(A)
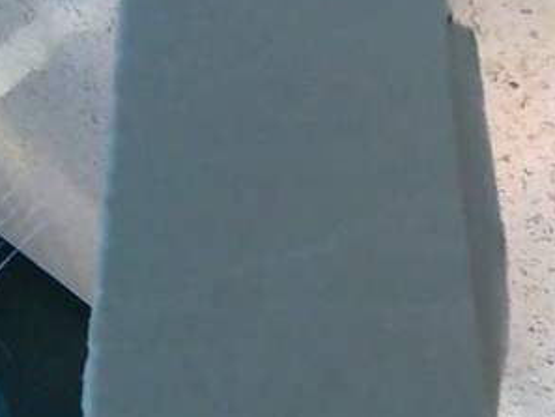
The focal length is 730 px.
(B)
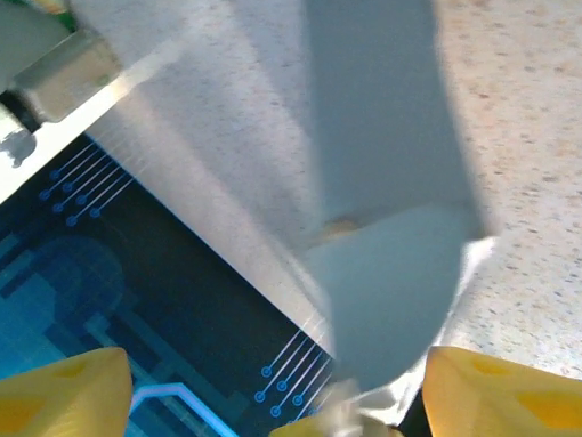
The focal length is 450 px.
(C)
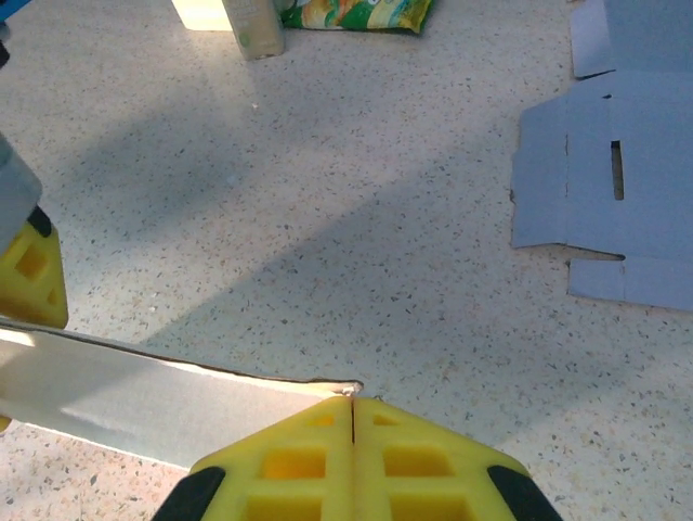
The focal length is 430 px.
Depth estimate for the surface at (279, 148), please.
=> about 35.4 cm
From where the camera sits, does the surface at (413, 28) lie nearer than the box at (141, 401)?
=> no
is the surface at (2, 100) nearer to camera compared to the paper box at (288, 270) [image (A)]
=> no
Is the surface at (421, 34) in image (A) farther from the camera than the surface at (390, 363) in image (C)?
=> no
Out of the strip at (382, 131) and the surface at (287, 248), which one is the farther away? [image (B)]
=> the surface at (287, 248)
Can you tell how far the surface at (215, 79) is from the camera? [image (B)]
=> about 31.2 cm
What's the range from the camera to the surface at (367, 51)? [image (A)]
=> about 6.2 cm
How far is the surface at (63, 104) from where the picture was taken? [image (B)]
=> about 38.8 cm
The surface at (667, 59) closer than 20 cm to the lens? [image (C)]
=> no
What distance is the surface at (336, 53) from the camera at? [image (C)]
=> about 41.2 cm
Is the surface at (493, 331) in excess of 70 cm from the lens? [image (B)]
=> no
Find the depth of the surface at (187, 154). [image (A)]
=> about 5.9 cm
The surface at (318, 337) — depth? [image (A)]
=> about 5.3 cm
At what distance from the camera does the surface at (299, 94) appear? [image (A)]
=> about 6.1 cm
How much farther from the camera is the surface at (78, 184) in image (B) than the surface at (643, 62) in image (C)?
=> 50.6 cm
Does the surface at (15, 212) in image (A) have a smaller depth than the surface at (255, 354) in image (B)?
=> yes
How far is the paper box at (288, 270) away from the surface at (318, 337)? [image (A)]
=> about 0.6 cm
